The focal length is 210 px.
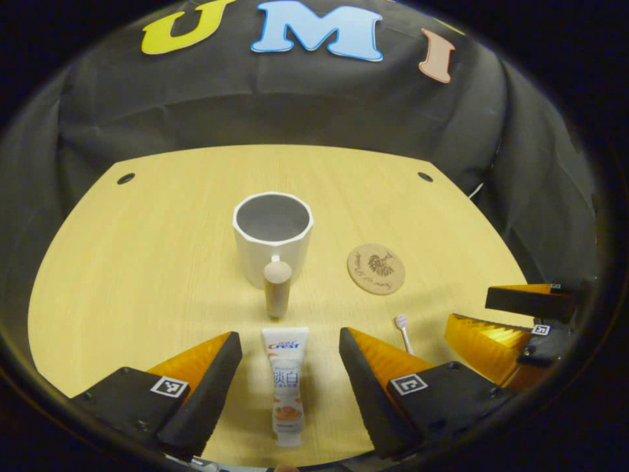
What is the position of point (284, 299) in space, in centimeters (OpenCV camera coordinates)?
(-2.7, 6.8, 18.8)

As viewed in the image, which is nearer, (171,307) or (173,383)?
(173,383)

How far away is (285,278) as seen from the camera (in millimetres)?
162

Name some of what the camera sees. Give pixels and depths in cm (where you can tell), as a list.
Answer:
- white cup (272, 236)
- toothpaste tube (285, 383): 15.9 cm
- round cork coaster (375, 268): 30.9 cm
- wooden peg handle (277, 288): 16.5 cm
- wooden table (165, 262): 24.6 cm

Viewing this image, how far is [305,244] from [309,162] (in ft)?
1.248

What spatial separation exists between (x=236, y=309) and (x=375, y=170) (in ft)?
1.713

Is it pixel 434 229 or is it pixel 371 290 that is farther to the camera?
pixel 434 229

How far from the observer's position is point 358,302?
26.7 centimetres

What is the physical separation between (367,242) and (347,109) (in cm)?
48.0

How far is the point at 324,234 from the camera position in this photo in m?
0.344

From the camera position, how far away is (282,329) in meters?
0.217

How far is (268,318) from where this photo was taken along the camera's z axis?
0.754ft

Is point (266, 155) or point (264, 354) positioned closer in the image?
point (264, 354)

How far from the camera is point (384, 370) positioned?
0.084 m

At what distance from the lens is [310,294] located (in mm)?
264

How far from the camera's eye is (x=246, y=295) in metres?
0.245

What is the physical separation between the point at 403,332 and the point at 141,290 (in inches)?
14.39

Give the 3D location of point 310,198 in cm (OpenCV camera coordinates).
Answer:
(-0.6, -8.2, 40.5)
